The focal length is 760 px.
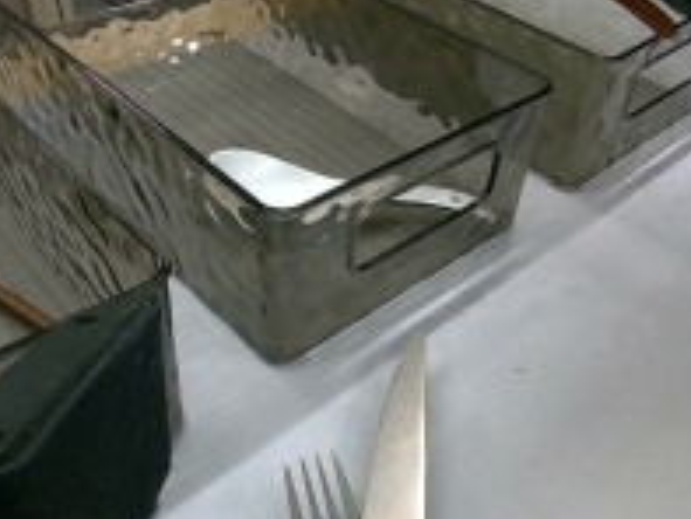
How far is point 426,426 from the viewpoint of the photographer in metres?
0.258

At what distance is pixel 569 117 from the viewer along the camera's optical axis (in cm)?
37.4

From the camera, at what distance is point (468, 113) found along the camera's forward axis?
0.367m

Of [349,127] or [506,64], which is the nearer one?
[506,64]

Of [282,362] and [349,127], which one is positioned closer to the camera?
[282,362]

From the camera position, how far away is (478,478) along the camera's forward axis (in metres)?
0.263

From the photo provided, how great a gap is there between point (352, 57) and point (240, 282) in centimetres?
18.2

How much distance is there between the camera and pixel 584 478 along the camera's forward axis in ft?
0.869

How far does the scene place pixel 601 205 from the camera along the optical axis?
389 mm

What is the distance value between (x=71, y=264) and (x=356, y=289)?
0.364 ft

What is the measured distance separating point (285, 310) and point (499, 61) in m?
0.153

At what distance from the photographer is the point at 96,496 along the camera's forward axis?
7.6 cm

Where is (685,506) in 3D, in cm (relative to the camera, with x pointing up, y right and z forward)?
(-8.7, 12.0, 25.8)

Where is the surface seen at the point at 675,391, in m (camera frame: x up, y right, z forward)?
(-0.053, 0.133, 0.298)

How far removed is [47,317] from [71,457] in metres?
0.248

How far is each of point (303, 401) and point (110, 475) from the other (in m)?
0.208

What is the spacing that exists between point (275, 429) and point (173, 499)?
43mm

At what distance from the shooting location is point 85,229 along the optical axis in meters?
0.271

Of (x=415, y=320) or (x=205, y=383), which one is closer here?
(x=205, y=383)

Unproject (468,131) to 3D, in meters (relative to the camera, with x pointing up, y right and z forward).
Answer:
(0.049, 0.047, 0.291)

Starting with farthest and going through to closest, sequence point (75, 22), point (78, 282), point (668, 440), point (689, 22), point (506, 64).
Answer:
point (75, 22), point (689, 22), point (506, 64), point (78, 282), point (668, 440)

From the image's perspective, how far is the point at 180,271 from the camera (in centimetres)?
32.6

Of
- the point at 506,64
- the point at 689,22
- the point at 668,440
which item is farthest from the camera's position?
the point at 689,22
